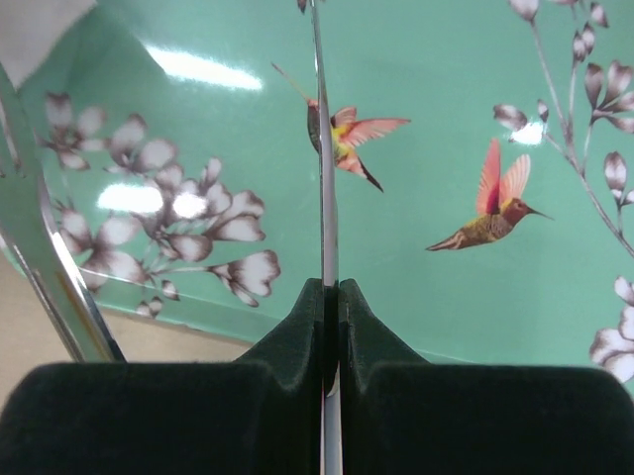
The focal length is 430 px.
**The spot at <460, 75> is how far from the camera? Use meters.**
Roughly 0.220 m

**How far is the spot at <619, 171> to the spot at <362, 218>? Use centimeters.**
Roughly 14.2 cm

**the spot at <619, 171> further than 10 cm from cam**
Yep

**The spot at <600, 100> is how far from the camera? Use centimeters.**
Roughly 22.1 cm

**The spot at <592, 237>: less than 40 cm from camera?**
Yep

